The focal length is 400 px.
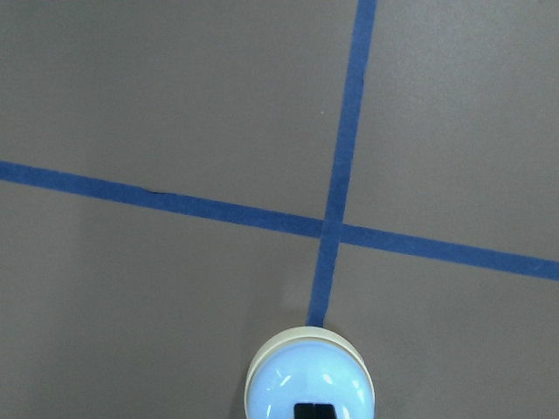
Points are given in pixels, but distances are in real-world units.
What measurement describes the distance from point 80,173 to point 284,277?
119mm

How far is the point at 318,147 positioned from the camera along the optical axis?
0.689 ft

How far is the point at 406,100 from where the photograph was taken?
0.688 ft

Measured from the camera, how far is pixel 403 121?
0.210m

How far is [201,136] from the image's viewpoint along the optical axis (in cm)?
21.0

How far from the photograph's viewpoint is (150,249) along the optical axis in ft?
0.689

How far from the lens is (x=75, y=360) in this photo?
210mm

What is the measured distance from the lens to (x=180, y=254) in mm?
210

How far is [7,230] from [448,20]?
0.255 m

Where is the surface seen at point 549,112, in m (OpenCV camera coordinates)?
(0.141, -0.050, 0.209)

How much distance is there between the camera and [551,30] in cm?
20.9

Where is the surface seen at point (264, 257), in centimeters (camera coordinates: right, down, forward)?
(-0.8, 2.6, 21.0)

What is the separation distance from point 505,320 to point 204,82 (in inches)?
7.86

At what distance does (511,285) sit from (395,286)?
0.198ft

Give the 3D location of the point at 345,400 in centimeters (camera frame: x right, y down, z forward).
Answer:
(2.9, 8.5, 17.7)

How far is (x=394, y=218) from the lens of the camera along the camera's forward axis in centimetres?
21.0

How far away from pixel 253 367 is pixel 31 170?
15.3cm

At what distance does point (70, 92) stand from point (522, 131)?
23.7 cm
